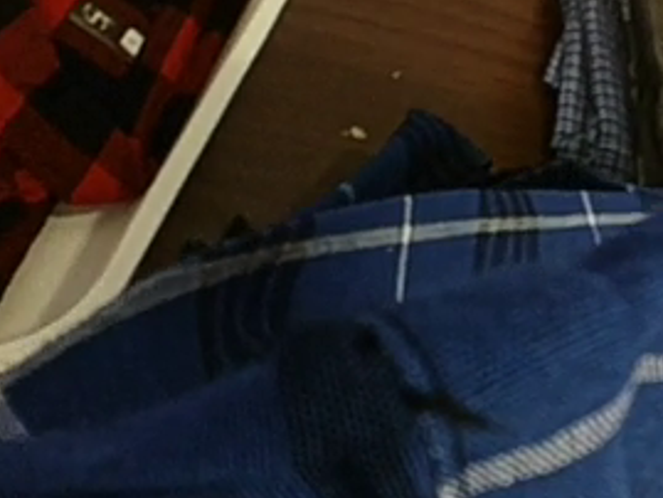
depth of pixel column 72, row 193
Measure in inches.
Roughly 13.2 in from the viewpoint.
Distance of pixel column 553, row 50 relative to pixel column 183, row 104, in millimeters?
Approximately 252 mm.
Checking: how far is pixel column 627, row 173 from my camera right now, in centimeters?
I'd say 43.3 cm.
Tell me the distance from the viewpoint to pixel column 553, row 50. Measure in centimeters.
That's 50.0 cm.
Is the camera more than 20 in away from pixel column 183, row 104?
No
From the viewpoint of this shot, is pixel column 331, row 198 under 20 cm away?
No
